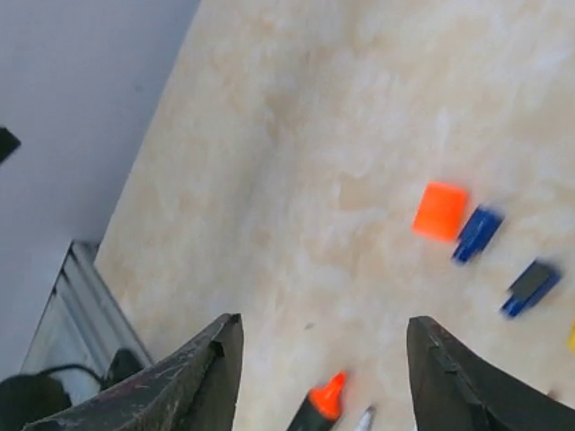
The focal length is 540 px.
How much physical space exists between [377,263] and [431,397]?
9.42 inches

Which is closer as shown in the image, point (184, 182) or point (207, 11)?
point (184, 182)

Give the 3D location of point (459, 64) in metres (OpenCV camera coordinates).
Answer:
(0.108, -0.094, 0.333)

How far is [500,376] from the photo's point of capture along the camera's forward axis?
0.307ft

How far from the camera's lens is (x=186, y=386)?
0.313 ft

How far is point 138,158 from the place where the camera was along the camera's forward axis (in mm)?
627

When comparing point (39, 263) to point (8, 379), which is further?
point (39, 263)

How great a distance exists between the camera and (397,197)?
0.347m

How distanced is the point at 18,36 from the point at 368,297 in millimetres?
471

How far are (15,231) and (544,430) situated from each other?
2.309 ft

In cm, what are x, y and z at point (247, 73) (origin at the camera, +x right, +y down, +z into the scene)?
(-3.5, -12.9, 50.5)

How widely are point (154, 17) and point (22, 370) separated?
1.629 ft

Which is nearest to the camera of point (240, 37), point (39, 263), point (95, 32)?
point (240, 37)

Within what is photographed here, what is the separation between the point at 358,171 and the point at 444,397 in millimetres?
288

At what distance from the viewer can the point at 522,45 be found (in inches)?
11.96

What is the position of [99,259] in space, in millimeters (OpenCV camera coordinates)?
(-220, 53, 652)

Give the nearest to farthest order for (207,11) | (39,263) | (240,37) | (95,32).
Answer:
(240,37)
(207,11)
(95,32)
(39,263)

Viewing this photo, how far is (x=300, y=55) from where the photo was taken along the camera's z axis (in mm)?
453

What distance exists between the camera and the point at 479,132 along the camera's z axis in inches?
12.28

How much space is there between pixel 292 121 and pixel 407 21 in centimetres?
12.0

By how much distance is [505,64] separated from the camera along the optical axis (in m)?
0.309

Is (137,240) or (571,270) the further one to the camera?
(137,240)

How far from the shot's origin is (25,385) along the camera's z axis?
0.418m
